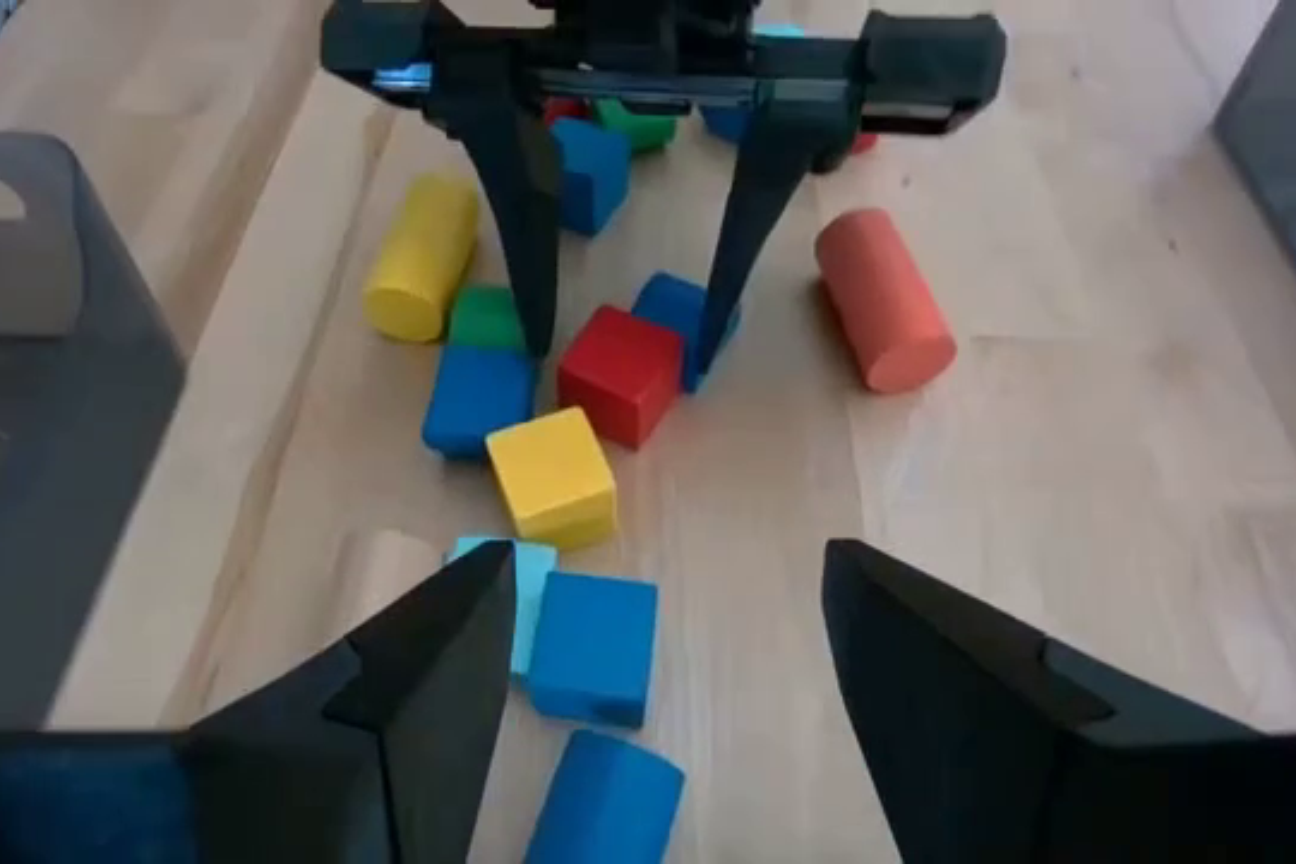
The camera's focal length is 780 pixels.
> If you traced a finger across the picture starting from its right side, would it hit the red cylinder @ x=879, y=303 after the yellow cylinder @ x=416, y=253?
no
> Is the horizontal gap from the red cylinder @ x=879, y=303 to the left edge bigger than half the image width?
yes
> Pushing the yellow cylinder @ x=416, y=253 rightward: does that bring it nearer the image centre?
yes
